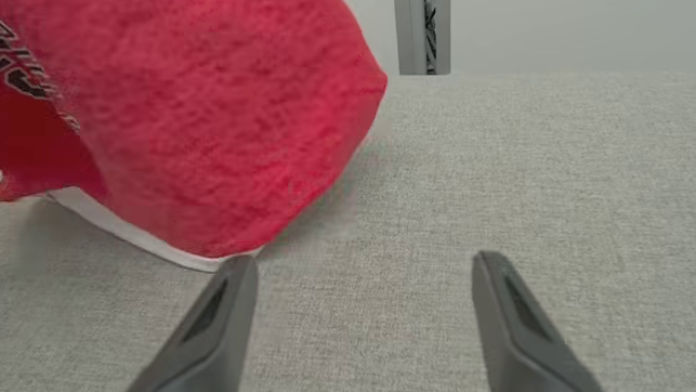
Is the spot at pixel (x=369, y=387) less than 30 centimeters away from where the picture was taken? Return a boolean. True
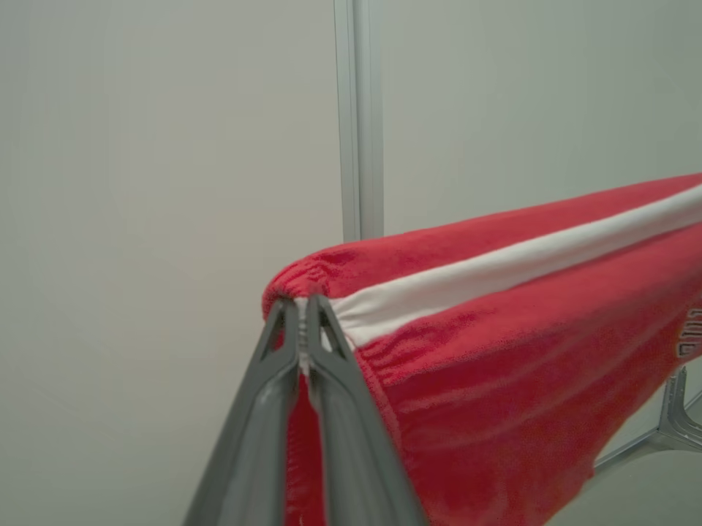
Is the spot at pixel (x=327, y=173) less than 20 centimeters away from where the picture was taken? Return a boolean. False
